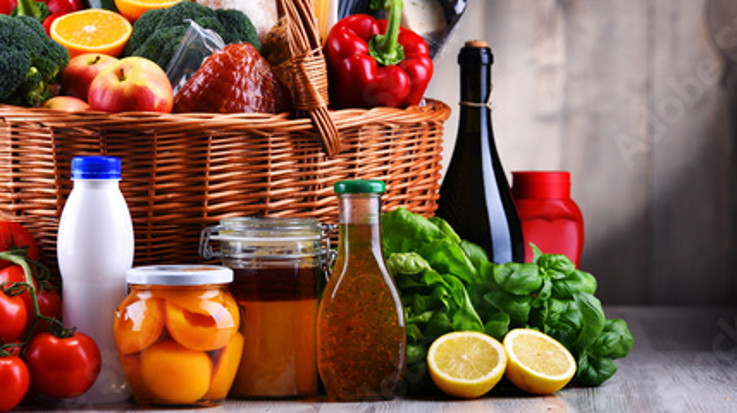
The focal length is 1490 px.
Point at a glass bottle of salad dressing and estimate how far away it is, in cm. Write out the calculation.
Position in the image: (360, 305)
Edge pixels: (359, 179), (362, 400)
Size in the image = sqrt((362 - 359)**2 + (400 - 179)**2) = 221 px
Actual size ~ 18.3 cm
Depth = focal length * actual size / size in the image = 1490 * 18.3 / 221 = 123.4 cm
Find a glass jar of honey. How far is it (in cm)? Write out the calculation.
Position in the image: (274, 298)
Edge pixels: (266, 217), (283, 396)
Size in the image = sqrt((283 - 266)**2 + (396 - 217)**2) = 180 px
Actual size ~ 15.2 cm
Depth = focal length * actual size / size in the image = 1490 * 15.2 / 180 = 125.8 cm
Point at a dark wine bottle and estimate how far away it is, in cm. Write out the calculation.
Position in the image: (479, 169)
Edge pixels: (467, 42), (495, 262)
Size in the image = sqrt((495 - 467)**2 + (262 - 42)**2) = 222 px
Actual size ~ 22.6 cm
Depth = focal length * actual size / size in the image = 1490 * 22.6 / 222 = 151.7 cm
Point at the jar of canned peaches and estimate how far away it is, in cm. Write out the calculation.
Position in the image: (179, 334)
Edge pixels: (176, 265), (181, 403)
Size in the image = sqrt((181 - 176)**2 + (403 - 265)**2) = 138 px
Actual size ~ 11.2 cm
Depth = focal length * actual size / size in the image = 1490 * 11.2 / 138 = 120.9 cm
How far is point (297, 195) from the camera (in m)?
1.38
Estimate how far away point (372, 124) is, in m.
1.43
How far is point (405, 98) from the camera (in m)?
1.50
